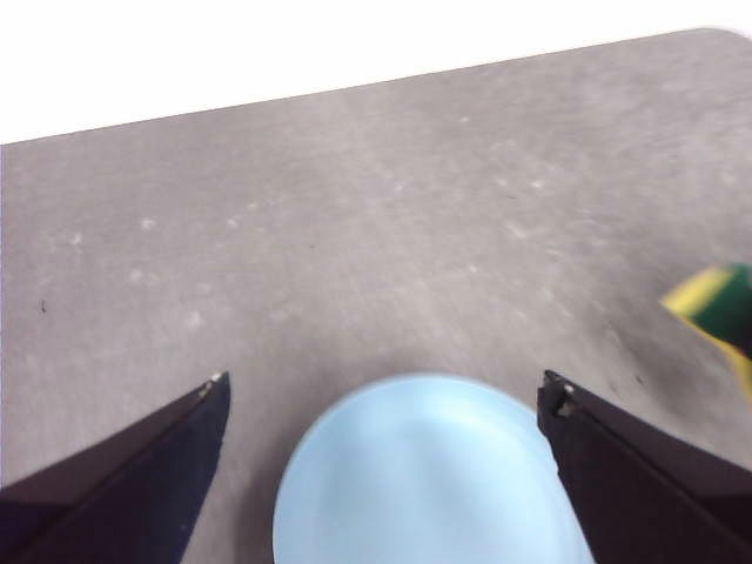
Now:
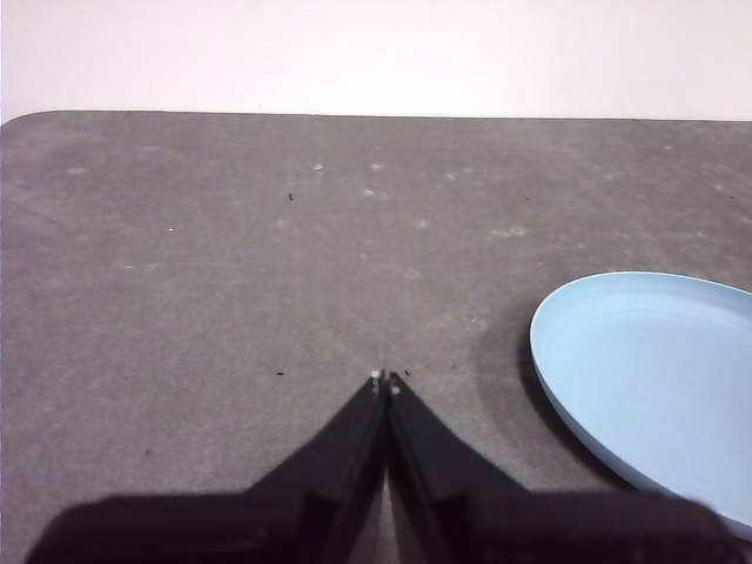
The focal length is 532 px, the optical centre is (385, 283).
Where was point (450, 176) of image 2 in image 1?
[232, 223]
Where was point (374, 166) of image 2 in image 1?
[144, 222]
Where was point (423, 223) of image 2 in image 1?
[196, 318]
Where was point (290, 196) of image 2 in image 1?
[43, 306]
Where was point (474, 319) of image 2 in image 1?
[239, 467]
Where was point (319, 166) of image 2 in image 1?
[77, 237]
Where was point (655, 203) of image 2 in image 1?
[437, 226]
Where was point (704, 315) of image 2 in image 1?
[450, 413]
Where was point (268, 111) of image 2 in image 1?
[15, 136]
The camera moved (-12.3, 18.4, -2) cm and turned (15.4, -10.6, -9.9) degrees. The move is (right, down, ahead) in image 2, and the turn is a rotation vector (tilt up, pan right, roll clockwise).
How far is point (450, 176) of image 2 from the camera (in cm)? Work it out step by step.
Match in image 1: (232, 223)
Lens distortion: small
With the camera's turn undone = (232, 223) rotated by (-15.4, 10.6, 9.9) degrees = (334, 350)
Parallax in y = 350 - 176 = 174 px
Pixels from centre = 350 - 283 = 67 px
Depth = (focal length × move down - pixels from centre × move ahead) / parallax = (532 × 18.4 - 67 × (-2)) / 174 = (9788.8 - (-134)) / 174 = 9922.8 / 174 = 57.0 cm
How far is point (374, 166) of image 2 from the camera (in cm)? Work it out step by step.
Match in image 1: (144, 222)
Lens distortion: small
With the camera's turn undone = (144, 222) rotated by (-15.4, 10.6, 9.9) degrees = (256, 335)
Parallax in y = 335 - 166 = 169 px
Pixels from centre = 335 - 283 = 52 px
Depth = (focal length × move down - pixels from centre × move ahead) / parallax = (532 × 18.4 - 52 × (-2)) / 169 = (9788.8 - (-104)) / 169 = 9892.8 / 169 = 58.5 cm
